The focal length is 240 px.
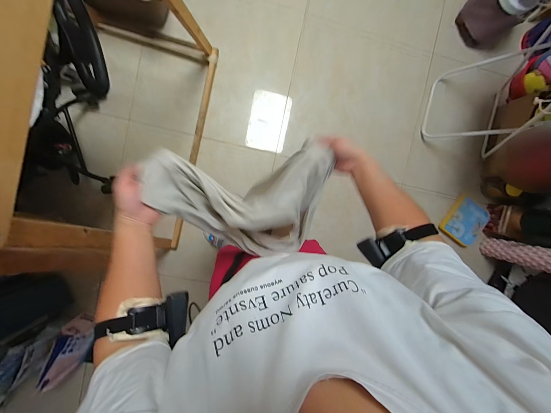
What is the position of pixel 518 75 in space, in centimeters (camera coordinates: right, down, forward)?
(159.2, -85.8, 154.8)

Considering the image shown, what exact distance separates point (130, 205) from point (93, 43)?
372 millimetres

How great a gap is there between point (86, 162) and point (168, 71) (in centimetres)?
65.1

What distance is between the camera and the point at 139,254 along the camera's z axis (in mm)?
395

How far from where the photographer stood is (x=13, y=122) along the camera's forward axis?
329 millimetres

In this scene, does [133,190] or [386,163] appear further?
[386,163]

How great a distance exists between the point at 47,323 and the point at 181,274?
0.628 metres

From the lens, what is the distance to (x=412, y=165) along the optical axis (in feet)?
5.377

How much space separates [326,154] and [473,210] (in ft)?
5.281

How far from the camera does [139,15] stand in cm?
113.4

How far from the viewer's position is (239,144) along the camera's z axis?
4.449ft

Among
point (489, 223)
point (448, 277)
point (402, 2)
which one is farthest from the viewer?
point (489, 223)

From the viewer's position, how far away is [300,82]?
135.6cm

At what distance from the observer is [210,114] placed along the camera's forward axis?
131.3 centimetres

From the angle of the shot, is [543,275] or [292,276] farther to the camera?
[543,275]

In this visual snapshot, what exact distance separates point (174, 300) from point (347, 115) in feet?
4.530

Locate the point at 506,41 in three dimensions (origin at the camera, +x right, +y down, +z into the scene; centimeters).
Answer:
(165.9, -118.6, 169.4)

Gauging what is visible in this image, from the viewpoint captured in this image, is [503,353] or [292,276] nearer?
[503,353]

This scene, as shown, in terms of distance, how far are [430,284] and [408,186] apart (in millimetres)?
1527

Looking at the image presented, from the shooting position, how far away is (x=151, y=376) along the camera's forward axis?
25.4 cm

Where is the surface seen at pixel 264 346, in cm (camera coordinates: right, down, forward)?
(-1.1, 13.7, 23.0)

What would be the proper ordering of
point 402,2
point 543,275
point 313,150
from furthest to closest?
point 402,2
point 543,275
point 313,150

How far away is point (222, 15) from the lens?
123.6 cm
